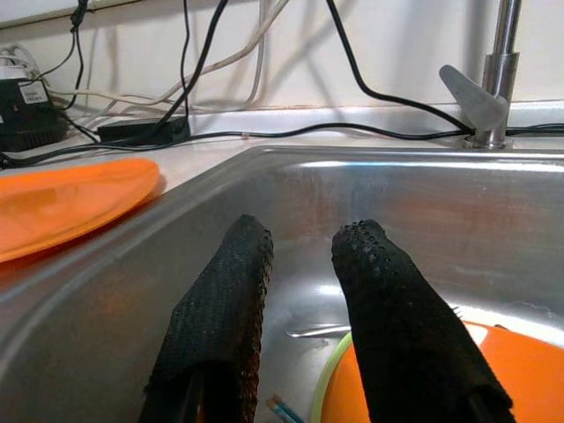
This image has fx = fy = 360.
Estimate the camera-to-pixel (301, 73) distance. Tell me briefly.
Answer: Pixel (301, 73) has a depth from the camera of 47.6 centimetres.
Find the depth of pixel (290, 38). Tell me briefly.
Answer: Pixel (290, 38) lies at roughly 46.2 centimetres from the camera.
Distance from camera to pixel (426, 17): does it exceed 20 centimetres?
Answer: yep
